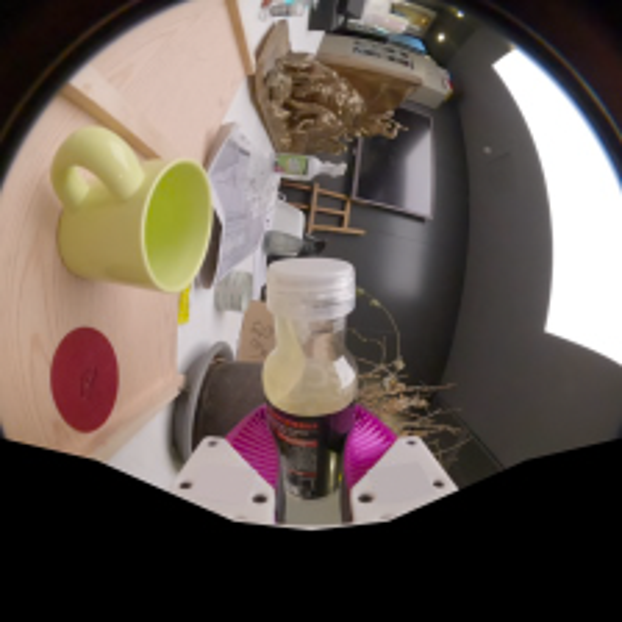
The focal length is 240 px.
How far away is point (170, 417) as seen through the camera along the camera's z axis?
0.935 feet

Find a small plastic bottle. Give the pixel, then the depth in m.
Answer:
[306, 340], 0.094 m

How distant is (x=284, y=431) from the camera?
0.338ft

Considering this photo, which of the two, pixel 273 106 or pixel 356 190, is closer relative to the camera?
pixel 273 106

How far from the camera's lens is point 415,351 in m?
2.569

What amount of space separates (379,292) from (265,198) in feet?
6.526

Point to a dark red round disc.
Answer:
(84, 370)

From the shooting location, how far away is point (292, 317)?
0.291ft

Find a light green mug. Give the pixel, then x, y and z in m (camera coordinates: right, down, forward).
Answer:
(134,215), at (-0.078, -0.041, 0.078)

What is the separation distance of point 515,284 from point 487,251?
0.594 metres

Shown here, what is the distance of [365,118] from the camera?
545 millimetres

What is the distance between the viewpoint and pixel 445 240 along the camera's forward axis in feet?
7.799

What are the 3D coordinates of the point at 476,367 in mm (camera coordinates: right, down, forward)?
(1696, 604, 2038)

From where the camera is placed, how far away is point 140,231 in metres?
0.080

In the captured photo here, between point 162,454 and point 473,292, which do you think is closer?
point 162,454

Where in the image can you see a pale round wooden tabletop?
[56,334]

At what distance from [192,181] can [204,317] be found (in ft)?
1.035

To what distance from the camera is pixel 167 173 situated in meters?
0.108

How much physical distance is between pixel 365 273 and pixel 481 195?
1.754 metres

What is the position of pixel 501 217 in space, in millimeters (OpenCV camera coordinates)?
(1922, -934, 1750)
